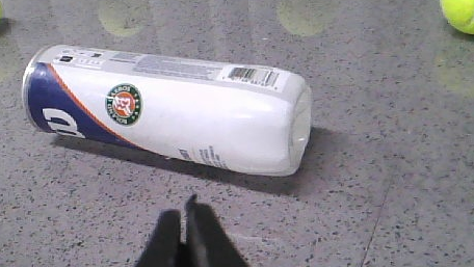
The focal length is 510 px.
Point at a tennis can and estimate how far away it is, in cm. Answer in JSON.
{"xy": [237, 117], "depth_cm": 30.6}
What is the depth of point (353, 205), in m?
0.310
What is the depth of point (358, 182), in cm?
32.5
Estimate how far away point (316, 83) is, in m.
0.422
